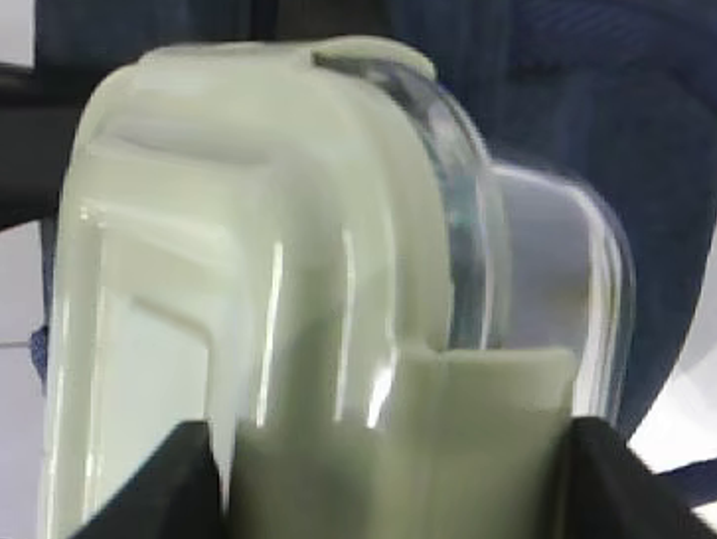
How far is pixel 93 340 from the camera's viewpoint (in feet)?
0.495

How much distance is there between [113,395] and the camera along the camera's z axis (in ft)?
0.482

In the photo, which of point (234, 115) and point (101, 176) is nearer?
point (234, 115)

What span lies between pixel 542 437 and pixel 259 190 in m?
0.041

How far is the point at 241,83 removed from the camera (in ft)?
0.402

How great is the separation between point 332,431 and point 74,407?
0.230ft

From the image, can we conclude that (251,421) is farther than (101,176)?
No

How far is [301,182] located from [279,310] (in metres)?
0.014

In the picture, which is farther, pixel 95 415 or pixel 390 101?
pixel 95 415

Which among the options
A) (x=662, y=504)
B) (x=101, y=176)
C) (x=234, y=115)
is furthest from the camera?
(x=101, y=176)

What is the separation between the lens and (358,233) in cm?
9.9

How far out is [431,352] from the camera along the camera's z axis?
95 millimetres

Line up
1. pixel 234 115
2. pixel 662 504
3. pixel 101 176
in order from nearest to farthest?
pixel 662 504, pixel 234 115, pixel 101 176

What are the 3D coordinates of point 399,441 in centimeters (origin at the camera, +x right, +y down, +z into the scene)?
(0.4, 1.7, 9.5)

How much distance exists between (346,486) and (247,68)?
55 mm

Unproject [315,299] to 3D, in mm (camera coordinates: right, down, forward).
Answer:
(-4, 3, 100)

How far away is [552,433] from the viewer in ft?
0.339

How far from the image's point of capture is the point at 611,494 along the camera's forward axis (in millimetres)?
95

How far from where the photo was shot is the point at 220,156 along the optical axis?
11.9cm

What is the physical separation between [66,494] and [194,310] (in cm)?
5.0

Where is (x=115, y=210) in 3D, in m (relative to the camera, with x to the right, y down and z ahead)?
(-0.035, -0.009, 0.141)

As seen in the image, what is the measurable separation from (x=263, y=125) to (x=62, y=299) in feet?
0.188

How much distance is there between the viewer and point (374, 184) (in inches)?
3.91
